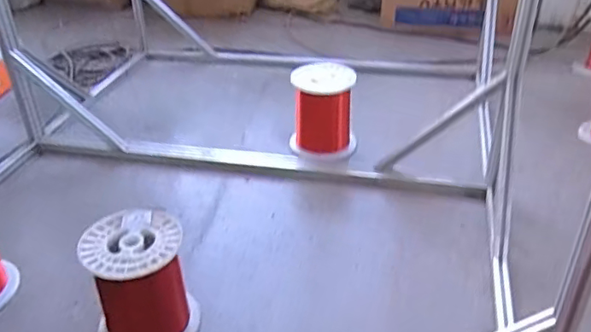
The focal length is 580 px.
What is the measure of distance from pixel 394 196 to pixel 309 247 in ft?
1.070

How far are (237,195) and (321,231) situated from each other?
28.6 centimetres

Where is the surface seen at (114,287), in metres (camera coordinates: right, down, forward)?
(-0.335, 0.224, 1.044)

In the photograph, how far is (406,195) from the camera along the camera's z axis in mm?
1591

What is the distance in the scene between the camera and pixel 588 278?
718mm

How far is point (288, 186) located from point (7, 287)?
2.506 ft

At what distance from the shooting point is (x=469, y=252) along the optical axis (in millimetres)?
1370

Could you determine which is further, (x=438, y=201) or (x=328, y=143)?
(x=328, y=143)

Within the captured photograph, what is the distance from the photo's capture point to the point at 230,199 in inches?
62.46

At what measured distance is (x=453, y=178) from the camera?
1.587 metres

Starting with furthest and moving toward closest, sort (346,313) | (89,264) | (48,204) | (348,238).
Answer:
(48,204) → (348,238) → (346,313) → (89,264)

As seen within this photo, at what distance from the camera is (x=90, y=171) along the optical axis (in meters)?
1.731

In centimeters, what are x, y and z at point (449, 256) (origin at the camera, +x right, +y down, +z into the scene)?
(36.5, 21.5, 136.4)

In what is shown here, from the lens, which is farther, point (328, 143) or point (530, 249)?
point (328, 143)

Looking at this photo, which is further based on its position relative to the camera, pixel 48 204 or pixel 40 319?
pixel 48 204

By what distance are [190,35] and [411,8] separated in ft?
3.295

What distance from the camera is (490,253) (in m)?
1.321

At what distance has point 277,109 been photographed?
2.009 meters

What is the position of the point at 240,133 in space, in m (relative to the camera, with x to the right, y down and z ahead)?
(-0.188, -0.110, 1.960)

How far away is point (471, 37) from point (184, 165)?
4.925 feet

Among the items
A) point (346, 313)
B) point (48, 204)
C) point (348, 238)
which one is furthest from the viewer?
point (48, 204)

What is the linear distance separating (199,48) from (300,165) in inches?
36.19

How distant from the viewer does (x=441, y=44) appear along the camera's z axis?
104.52 inches
